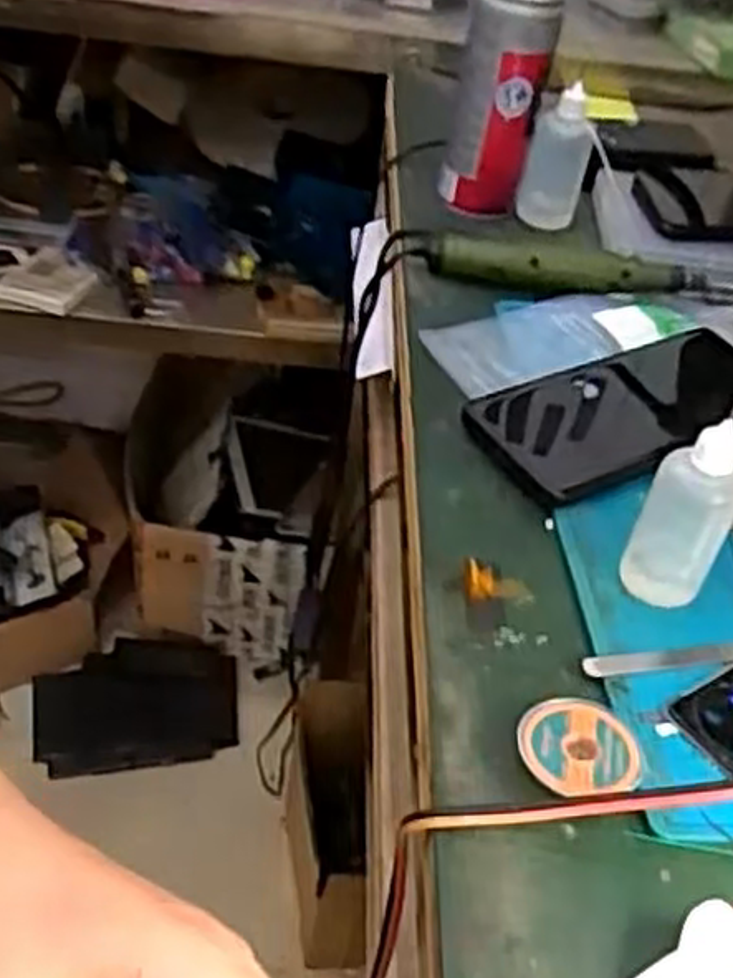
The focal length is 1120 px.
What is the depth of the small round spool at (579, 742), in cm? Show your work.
Edge pixels: (517, 747), (640, 748)
Physical size ≈ 4.5 cm
Apparent size = √((640 - 517)² + (748 - 747)²) = 123 px
Depth = focal length × physical size / apparent size = 1120 × 4.5 / 123 = 41.0 cm
